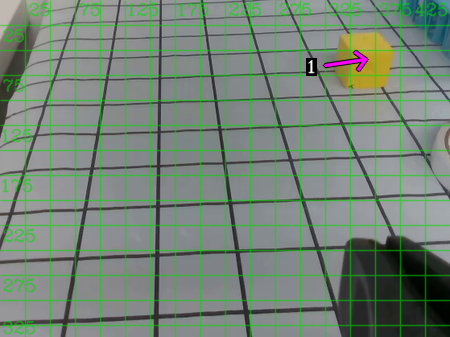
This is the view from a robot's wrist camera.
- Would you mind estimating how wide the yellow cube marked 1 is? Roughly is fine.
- 5 cm
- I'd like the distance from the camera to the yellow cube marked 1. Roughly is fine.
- 44 cm
